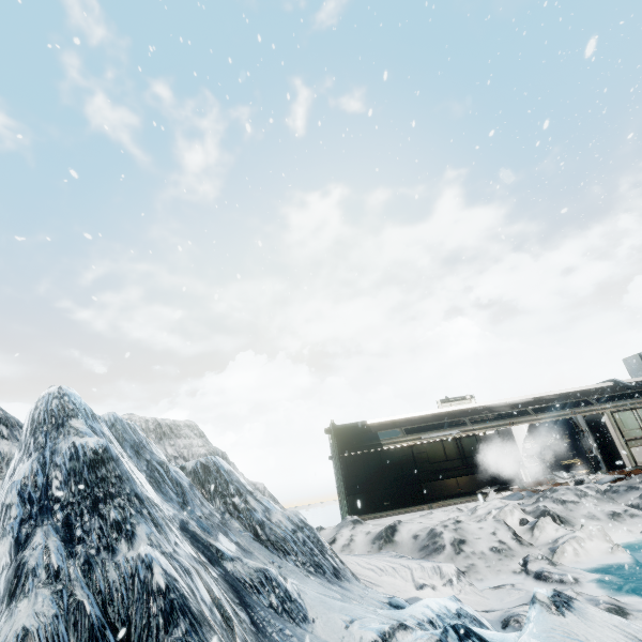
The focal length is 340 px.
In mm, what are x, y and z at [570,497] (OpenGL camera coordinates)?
(9277, -6579, -12770)

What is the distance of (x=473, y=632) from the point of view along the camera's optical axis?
3929 millimetres

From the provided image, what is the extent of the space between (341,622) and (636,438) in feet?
67.3

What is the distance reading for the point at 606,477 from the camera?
599 inches

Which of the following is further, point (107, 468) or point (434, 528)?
point (434, 528)

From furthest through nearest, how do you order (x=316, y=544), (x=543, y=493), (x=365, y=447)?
(x=365, y=447), (x=543, y=493), (x=316, y=544)

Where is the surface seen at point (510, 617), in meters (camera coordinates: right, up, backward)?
(3.42, -5.38, -6.16)

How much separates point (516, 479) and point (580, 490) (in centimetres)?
388

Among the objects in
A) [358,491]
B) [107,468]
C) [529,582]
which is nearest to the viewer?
[107,468]

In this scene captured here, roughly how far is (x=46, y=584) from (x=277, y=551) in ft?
12.2

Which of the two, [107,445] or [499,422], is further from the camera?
[499,422]

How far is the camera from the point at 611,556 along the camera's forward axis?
9.10 meters

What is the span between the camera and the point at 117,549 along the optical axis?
3.85m

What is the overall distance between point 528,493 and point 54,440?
56.7 feet

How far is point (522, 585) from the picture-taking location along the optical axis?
816cm

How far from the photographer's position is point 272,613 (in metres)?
4.33

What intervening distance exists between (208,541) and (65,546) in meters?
1.94

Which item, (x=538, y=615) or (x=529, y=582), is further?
(x=529, y=582)

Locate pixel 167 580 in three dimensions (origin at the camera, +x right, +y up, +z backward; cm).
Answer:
(-157, -265, -344)

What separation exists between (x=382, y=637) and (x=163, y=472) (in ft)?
15.0

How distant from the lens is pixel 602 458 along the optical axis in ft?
56.3

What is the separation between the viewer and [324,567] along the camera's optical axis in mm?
6208

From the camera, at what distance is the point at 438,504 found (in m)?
15.6
